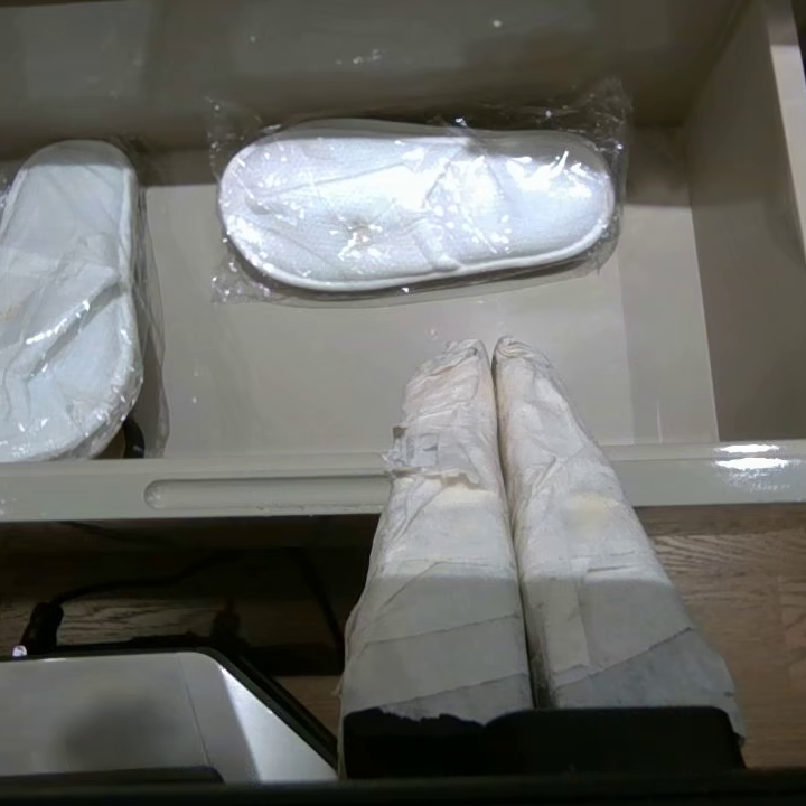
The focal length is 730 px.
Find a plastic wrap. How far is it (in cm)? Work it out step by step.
Pixel: (386, 205)
Edge pixels: (218, 204), (623, 183)
Span in pixels = √((623 - 218)² + (204 - 183)²) = 406 px
True span ≈ 28.8 cm
Distance from the camera = focal length × true span / span in pixels = 730 × 28.8 / 406 = 51.8 cm
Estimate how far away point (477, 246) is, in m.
0.504
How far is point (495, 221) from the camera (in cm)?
50.3
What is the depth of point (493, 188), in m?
0.504
